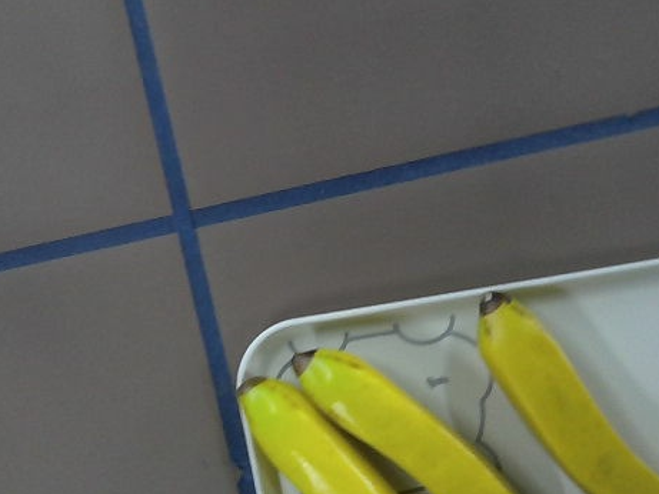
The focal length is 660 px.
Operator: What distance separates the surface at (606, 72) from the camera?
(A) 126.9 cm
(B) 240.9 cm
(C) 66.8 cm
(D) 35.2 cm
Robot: D
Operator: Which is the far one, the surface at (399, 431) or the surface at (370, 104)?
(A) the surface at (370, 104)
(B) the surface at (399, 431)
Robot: A
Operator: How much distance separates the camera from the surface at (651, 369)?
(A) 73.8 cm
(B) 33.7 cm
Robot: B
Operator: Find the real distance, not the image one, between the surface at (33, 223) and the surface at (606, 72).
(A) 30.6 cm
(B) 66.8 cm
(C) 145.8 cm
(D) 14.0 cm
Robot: A
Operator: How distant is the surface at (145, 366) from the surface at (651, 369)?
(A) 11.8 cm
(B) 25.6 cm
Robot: B
